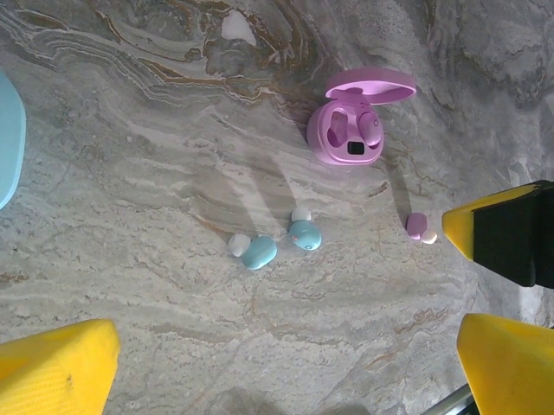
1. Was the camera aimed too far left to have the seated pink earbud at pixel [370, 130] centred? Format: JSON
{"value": "yes"}
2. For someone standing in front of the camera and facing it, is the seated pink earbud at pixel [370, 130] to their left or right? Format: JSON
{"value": "left"}
